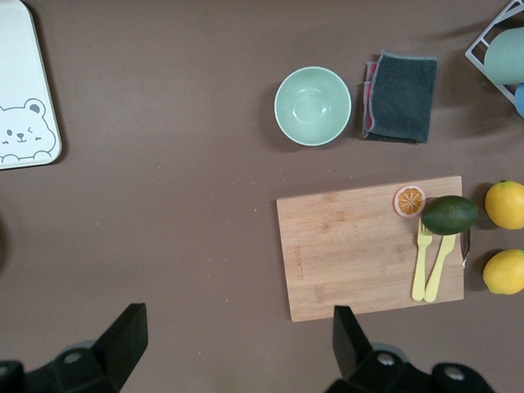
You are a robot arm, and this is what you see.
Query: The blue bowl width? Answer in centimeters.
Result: 11.9 cm
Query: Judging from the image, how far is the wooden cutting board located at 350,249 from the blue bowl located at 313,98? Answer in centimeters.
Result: 27.1 cm
